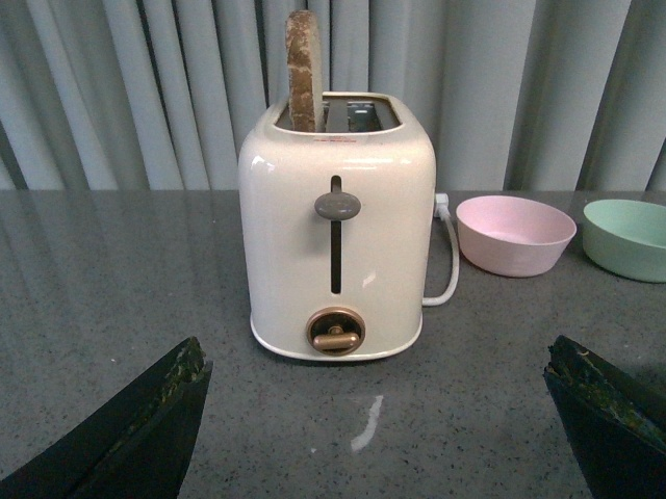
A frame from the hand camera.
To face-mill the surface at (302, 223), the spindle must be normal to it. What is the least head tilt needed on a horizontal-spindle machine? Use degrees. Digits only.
4
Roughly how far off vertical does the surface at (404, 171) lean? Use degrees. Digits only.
24
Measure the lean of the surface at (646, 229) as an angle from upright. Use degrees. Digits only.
16
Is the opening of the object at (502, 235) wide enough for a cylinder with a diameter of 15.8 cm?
no
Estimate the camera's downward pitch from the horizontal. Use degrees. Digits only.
29
